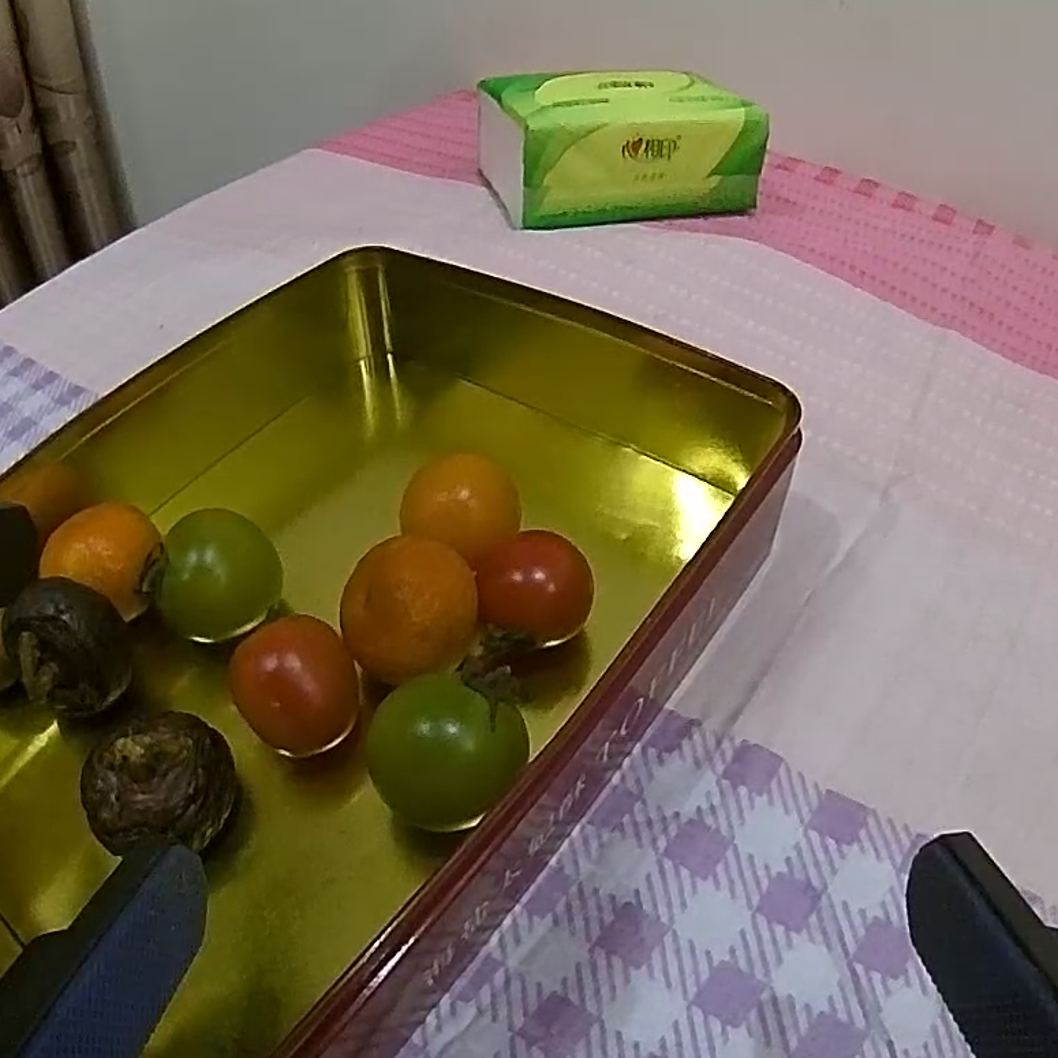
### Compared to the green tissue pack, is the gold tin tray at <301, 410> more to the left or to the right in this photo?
Left.

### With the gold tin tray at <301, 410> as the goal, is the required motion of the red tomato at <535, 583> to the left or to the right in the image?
Left.

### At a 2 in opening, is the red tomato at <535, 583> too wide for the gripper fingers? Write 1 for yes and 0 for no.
0

